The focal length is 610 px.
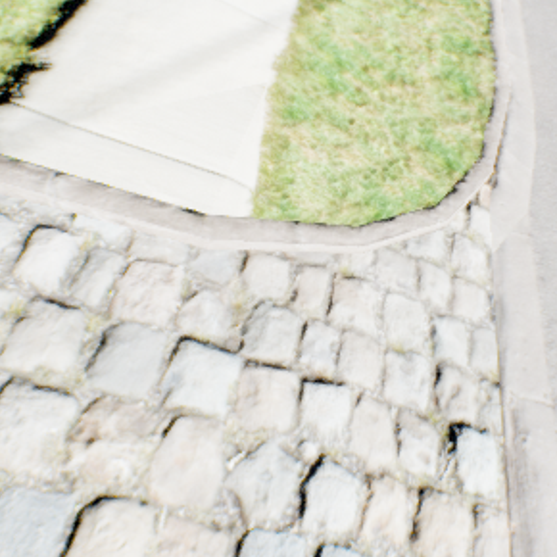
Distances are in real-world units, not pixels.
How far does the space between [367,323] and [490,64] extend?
11.1ft

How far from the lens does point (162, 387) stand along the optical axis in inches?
110

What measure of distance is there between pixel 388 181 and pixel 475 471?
6.12ft

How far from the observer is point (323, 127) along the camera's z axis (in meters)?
4.04

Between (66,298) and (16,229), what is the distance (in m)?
0.42

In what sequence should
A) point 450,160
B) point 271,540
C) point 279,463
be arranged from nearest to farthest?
point 271,540 < point 279,463 < point 450,160

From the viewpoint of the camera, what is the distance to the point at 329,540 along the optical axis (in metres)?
2.69

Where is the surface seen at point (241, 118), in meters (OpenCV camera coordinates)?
(-0.21, -1.01, 3.82)

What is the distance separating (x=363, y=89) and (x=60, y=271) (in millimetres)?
2590

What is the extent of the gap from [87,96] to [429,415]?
252 centimetres

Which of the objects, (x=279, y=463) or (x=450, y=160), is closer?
(x=279, y=463)

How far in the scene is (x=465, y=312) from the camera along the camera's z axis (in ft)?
12.1

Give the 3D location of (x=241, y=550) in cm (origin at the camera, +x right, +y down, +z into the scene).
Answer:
(-12, 105, 256)

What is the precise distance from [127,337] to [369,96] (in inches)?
102

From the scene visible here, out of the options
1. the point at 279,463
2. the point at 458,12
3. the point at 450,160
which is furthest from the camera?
the point at 458,12

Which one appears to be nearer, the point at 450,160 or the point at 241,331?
the point at 241,331

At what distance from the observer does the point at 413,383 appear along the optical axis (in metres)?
3.25

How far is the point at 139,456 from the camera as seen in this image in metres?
2.62

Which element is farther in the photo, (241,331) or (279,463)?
(241,331)

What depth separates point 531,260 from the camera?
418cm

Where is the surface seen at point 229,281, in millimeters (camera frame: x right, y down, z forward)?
(-225, 0, 3203)

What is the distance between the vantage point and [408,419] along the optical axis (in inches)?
123

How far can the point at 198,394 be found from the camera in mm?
2836
